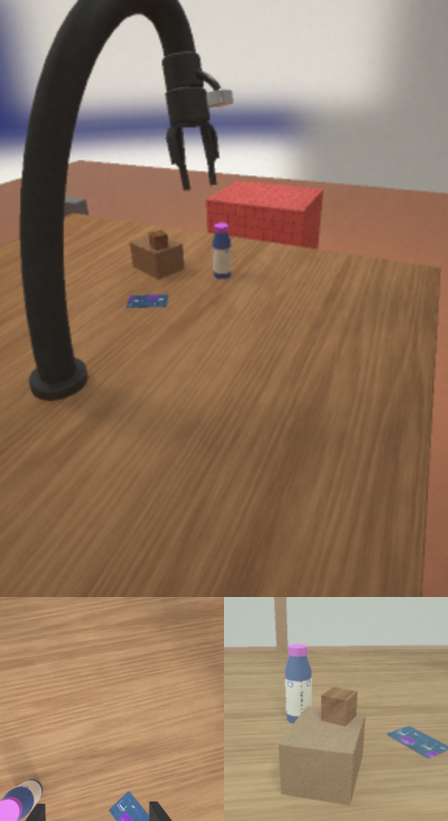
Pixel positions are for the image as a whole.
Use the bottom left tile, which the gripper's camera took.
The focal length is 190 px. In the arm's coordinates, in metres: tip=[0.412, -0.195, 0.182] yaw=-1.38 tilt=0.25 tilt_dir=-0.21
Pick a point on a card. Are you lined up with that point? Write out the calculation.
Card: at (129, 809)
Spot straight below the gripper: (84, 773)
Gap right in the picture ~ 0.084 m
Gap up in the picture ~ -0.069 m
Picture right, in the arm's axes = (cos(yaw), sin(yaw)) = (cos(-1.38), sin(-1.38)) = (0.190, -0.982)
Picture up, in the arm's axes = (-sin(yaw), cos(yaw)) = (0.982, 0.190)
Move = gap right * picture right + gap up * picture up = 0.084 * (0.190, -0.982) + (-0.069) * (0.982, 0.190) = (-0.052, -0.096) m
Goal = tip + move = (0.412, -0.195) + (-0.052, -0.096) = (0.360, -0.291) m
Length of the move = sqrt((-0.052)**2 + (-0.096)**2) = 0.109 m
Lined up (within 0.02 m)? 0.109 >= 0.02, so no
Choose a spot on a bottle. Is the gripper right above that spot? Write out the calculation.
Bottle: at (19, 801)
Spot straight below the gripper: (84, 773)
Gap right in the picture ~ -0.089 m
Gap up in the picture ~ -0.018 m
Picture right, in the arm's axes = (cos(yaw), sin(yaw)) = (cos(-1.38), sin(-1.38)) = (0.190, -0.982)
Picture up, in the arm's axes = (-sin(yaw), cos(yaw)) = (0.982, 0.190)
Move = gap right * picture right + gap up * picture up = -0.089 * (0.190, -0.982) + (-0.018) * (0.982, 0.190) = (-0.035, 0.084) m
Goal = tip + move = (0.412, -0.195) + (-0.035, 0.084) = (0.377, -0.111) m
Length of the move = sqrt((-0.035)**2 + 0.084**2) = 0.091 m
Lined up (within 0.02 m)? 0.091 >= 0.02, so no
